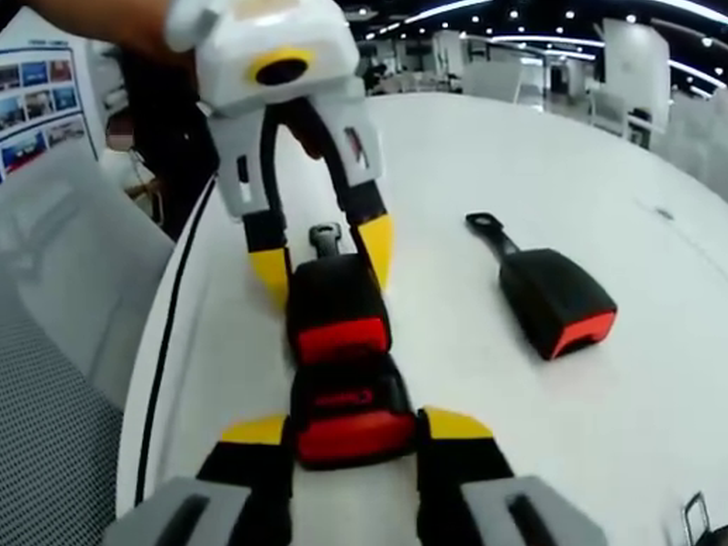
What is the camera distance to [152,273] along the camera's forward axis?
25.3cm

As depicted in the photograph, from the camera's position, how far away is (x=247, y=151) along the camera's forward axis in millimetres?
143

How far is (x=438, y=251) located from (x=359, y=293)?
3.79 inches

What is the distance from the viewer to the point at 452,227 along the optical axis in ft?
0.82

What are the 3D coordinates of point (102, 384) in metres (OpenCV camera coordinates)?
(-0.189, 0.080, 0.141)

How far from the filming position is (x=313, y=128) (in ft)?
0.51

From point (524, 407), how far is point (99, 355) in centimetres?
28.0

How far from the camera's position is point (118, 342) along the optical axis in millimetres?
177

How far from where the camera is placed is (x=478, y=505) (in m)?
0.05

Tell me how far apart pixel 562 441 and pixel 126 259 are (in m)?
0.36

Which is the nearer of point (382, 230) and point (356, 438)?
point (356, 438)

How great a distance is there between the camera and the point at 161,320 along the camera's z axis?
7.56 inches

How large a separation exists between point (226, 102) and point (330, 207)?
20.0cm

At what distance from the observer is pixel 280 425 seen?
9.3cm

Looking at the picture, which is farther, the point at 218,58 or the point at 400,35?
the point at 400,35

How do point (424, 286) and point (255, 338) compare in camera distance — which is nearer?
point (255, 338)

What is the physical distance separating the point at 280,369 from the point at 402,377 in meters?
0.07

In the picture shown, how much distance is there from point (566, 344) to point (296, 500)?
0.15 m

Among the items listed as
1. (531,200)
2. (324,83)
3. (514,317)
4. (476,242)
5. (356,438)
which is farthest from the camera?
(531,200)

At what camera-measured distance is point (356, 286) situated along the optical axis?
0.511 feet

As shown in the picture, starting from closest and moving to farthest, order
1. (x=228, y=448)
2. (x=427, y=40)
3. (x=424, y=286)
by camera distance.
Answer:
(x=228, y=448) → (x=424, y=286) → (x=427, y=40)

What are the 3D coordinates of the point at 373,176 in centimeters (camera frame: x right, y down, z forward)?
(0.6, -5.6, 16.8)

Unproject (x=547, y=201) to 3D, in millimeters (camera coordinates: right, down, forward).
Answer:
(203, -80, 278)
